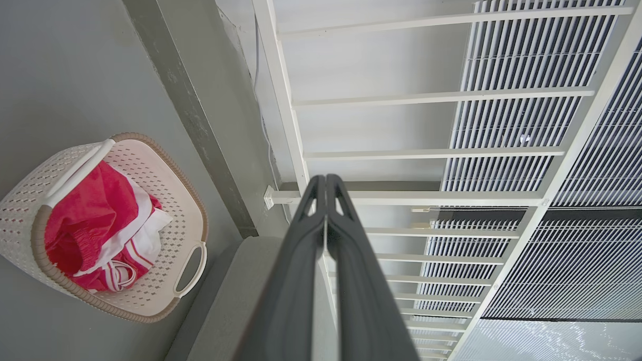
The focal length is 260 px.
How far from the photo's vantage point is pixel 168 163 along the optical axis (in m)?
0.439

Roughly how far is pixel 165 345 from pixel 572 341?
2340 millimetres

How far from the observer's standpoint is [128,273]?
463mm

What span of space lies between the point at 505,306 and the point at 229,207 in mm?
1674

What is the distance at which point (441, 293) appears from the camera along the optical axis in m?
1.373

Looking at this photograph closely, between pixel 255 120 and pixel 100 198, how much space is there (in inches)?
24.33

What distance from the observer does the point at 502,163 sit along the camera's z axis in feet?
3.135

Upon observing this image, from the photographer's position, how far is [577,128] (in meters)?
0.694

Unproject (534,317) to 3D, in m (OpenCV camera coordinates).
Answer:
(1.308, 0.841, 1.568)

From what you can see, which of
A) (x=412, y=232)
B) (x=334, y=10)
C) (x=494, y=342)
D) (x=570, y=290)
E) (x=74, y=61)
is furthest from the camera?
(x=494, y=342)

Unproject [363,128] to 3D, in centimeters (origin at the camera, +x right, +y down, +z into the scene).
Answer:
(17.9, -21.8, 106.6)

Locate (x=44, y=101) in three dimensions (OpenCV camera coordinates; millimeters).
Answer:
(-428, -121, 364)

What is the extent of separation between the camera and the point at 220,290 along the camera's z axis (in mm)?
649

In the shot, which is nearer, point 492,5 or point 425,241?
point 492,5

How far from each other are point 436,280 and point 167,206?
1.154 meters

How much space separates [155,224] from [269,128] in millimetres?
652

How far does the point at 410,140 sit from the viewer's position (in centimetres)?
107.9

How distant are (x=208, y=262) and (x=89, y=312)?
339mm

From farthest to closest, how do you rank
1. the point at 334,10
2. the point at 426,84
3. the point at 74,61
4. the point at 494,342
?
the point at 494,342 > the point at 426,84 > the point at 334,10 > the point at 74,61

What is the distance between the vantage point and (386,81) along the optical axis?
3.035 ft

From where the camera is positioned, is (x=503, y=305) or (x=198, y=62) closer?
(x=198, y=62)

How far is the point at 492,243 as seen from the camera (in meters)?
1.158

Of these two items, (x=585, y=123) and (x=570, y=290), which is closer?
(x=585, y=123)
